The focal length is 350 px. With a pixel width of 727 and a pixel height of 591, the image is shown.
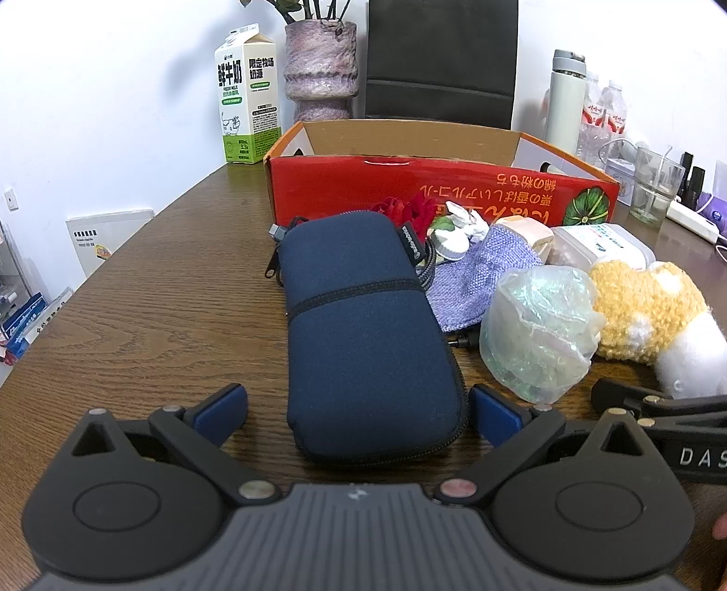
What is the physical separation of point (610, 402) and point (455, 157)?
0.407m

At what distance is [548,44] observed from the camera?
0.478m

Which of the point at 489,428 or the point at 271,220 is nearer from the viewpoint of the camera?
the point at 489,428

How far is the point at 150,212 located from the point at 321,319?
871 mm

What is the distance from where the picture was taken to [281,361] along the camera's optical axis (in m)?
0.174

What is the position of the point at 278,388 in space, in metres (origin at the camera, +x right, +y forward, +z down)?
(-0.041, 0.160, 0.045)

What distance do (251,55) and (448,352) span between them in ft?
1.639

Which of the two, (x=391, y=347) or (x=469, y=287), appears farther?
(x=469, y=287)

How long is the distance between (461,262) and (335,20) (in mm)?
477

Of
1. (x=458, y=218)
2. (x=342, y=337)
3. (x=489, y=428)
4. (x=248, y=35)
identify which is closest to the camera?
(x=489, y=428)

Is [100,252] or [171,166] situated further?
[100,252]

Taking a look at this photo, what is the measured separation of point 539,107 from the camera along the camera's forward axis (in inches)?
22.29

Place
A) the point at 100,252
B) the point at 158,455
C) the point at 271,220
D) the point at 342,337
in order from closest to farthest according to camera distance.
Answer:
the point at 158,455 < the point at 342,337 < the point at 271,220 < the point at 100,252

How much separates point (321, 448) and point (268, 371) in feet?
0.208

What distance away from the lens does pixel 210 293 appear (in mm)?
221

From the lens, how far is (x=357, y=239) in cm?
17.7

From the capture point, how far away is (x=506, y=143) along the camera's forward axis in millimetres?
440

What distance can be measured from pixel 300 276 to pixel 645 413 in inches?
6.57

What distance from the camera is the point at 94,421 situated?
0.069m

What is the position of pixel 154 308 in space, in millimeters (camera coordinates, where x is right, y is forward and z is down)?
(-145, 208, 8)

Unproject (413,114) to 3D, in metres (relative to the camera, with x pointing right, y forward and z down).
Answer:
(0.084, 0.519, -0.304)

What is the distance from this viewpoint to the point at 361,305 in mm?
147

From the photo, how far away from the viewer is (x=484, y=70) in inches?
17.91
